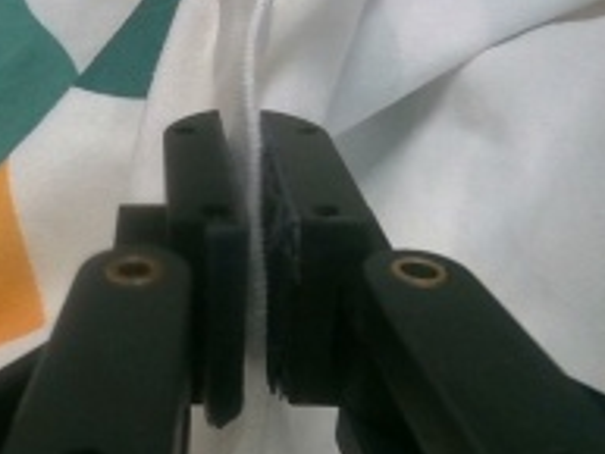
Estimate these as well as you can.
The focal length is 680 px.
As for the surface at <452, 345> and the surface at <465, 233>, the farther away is the surface at <465, 233>.
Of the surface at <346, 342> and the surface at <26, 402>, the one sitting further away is the surface at <346, 342>.
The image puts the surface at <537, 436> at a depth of 59 millimeters.
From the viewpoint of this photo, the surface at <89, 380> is 60 millimeters away.
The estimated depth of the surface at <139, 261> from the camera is 79 millimeters.
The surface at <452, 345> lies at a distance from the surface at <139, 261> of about 36 millimeters.
